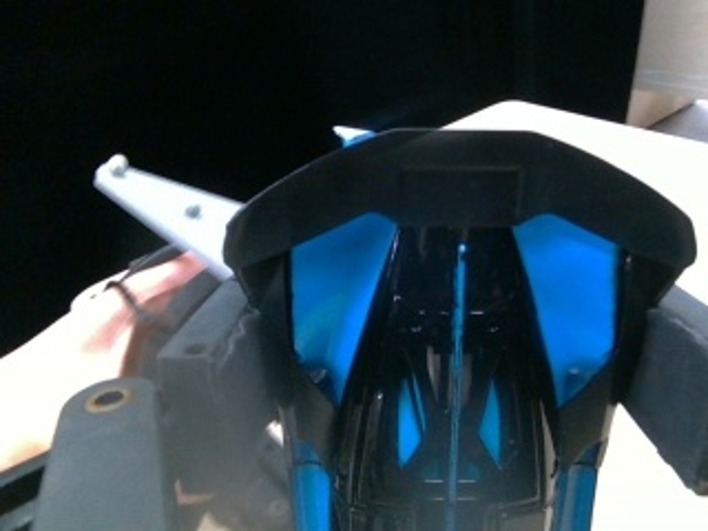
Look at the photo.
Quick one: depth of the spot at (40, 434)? 162 millimeters
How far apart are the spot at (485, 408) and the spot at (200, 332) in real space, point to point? 47 millimeters
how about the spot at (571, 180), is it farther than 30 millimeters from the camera yes
